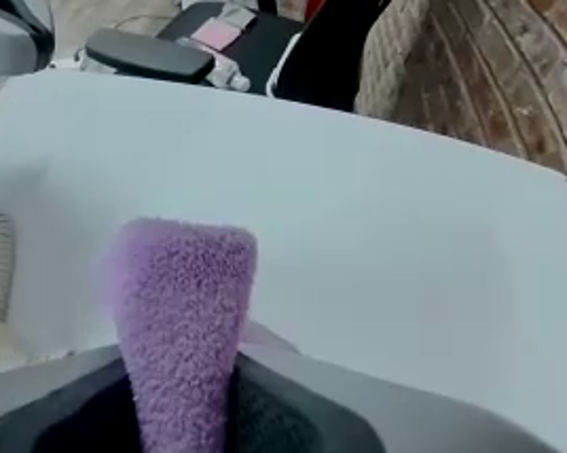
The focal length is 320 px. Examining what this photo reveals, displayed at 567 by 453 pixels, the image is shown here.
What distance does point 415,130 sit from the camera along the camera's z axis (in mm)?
281

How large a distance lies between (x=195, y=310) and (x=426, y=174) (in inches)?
9.38

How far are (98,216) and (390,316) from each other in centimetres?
20.5

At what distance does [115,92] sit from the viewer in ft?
0.80

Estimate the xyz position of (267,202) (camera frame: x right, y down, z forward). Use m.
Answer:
(-0.011, -0.017, 0.226)

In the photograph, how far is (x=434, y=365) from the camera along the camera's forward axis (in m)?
0.20

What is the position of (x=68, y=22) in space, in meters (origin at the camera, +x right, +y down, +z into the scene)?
(-1.245, -1.249, 1.396)

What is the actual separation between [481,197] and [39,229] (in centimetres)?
34.4

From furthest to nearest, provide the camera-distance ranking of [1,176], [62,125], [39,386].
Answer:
[62,125]
[1,176]
[39,386]

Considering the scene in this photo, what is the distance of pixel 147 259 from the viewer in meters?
0.07

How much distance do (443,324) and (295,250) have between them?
0.11m

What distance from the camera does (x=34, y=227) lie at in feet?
0.60

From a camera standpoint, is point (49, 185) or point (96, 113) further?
point (96, 113)

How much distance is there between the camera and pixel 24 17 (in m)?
0.10

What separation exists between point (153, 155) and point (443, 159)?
24.0 centimetres

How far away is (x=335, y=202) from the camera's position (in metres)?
0.23

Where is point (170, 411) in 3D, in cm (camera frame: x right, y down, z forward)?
(-2.5, 4.6, 7.1)

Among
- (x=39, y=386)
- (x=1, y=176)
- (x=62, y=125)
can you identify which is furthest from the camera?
(x=62, y=125)

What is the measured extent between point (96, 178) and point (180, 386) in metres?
0.19

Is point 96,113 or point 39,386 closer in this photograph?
point 39,386

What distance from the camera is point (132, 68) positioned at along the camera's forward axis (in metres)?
0.44

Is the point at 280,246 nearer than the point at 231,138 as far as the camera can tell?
Yes

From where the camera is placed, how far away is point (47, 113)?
22.3cm
